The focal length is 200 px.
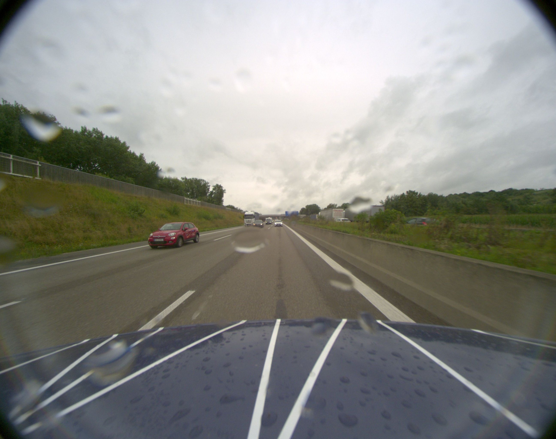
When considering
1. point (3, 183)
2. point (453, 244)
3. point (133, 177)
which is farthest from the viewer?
point (133, 177)

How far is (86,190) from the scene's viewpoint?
23.6m

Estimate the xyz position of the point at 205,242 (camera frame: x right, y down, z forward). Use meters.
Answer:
(-5.87, 1.66, 15.50)

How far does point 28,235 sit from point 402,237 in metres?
22.2

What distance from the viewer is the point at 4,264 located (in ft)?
29.8

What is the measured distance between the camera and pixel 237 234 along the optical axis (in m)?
23.0

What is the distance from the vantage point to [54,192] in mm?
19493

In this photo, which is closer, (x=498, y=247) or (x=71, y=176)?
(x=498, y=247)

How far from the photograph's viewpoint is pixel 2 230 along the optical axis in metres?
12.4

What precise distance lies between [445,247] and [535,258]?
1.54 m

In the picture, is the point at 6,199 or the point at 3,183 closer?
the point at 6,199

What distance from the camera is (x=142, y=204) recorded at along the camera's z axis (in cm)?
3109

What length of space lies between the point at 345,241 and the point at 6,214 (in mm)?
22729

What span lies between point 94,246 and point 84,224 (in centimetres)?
493

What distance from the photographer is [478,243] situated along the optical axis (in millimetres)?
4176

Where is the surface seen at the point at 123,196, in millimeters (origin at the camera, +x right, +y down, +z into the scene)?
(-23368, -3853, 29339)

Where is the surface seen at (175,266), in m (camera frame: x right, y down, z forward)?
(-4.00, 1.72, 7.55)

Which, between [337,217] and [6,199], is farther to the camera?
[337,217]

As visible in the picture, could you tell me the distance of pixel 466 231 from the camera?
182 inches

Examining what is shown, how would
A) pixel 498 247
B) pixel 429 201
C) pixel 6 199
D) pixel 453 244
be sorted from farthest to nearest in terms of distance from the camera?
pixel 429 201
pixel 6 199
pixel 453 244
pixel 498 247

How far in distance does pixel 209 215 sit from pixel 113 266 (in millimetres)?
46379

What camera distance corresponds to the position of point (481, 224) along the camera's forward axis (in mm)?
4006

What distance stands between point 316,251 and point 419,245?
5307 mm
